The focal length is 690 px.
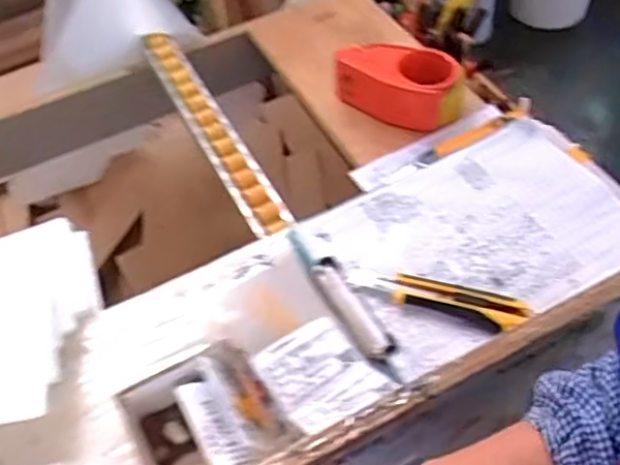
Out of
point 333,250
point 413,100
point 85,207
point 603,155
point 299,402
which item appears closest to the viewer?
point 299,402

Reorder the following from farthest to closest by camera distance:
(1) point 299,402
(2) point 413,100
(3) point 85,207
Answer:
(3) point 85,207, (2) point 413,100, (1) point 299,402

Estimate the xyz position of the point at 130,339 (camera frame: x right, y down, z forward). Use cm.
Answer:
(-16.7, 10.0, 64.8)

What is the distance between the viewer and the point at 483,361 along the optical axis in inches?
21.30

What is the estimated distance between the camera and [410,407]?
0.520 meters

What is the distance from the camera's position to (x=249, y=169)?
2.663 feet

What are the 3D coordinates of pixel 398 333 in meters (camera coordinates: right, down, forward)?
(0.080, 0.091, 0.625)

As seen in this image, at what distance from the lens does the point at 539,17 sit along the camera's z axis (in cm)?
230.5

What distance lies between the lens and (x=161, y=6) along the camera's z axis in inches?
43.39

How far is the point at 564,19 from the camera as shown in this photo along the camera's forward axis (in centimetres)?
232.9

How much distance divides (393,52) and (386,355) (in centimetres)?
42.6

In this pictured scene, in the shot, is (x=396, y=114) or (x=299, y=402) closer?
(x=299, y=402)

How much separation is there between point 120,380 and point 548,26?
2.150 meters

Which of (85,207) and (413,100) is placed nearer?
(413,100)

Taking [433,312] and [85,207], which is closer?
[433,312]

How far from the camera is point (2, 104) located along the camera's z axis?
1.916m

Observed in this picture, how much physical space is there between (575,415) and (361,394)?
19.2cm

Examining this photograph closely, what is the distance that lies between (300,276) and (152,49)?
0.487 metres

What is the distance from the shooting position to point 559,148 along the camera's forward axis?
0.761 meters

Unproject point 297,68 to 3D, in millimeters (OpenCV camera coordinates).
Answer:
(-17, -217, 920)

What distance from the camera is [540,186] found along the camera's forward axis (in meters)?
0.718

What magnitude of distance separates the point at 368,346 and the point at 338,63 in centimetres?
39.7

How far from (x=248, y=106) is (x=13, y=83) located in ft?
2.712
